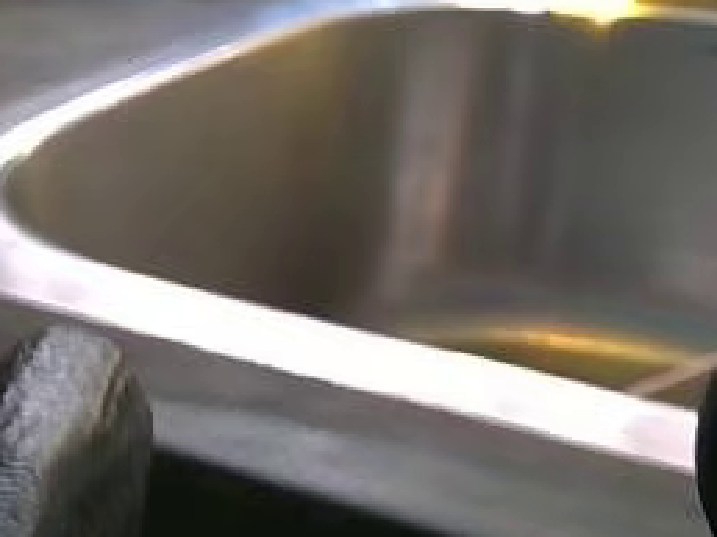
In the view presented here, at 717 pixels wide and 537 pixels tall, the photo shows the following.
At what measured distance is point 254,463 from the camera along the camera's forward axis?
0.20 metres

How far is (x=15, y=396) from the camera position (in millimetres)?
84

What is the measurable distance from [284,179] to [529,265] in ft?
0.63

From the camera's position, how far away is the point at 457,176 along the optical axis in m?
0.67

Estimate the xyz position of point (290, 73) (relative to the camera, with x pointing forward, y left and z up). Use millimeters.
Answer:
(564, 34, 97)

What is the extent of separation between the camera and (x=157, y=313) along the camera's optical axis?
0.26 m

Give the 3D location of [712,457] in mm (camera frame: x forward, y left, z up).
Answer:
(100, -31, -17)

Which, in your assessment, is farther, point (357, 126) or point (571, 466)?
point (357, 126)

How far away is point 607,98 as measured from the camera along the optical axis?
665 mm

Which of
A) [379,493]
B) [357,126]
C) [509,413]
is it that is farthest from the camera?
[357,126]

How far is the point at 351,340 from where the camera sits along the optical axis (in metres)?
0.25

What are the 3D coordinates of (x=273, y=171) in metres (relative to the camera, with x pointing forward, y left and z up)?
(0.560, 0.042, 0.048)

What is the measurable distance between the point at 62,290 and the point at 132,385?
0.19m

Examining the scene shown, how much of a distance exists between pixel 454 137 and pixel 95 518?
59.1 centimetres

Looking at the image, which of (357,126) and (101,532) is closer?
(101,532)

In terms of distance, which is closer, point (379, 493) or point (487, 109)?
point (379, 493)

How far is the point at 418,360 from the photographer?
0.24 m

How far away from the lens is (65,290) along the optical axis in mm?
276

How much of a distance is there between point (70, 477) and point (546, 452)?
14.9 centimetres

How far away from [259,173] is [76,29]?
11.9 centimetres

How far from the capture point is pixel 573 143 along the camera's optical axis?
67.4cm

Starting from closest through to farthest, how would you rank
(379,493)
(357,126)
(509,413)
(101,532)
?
(101,532) < (379,493) < (509,413) < (357,126)
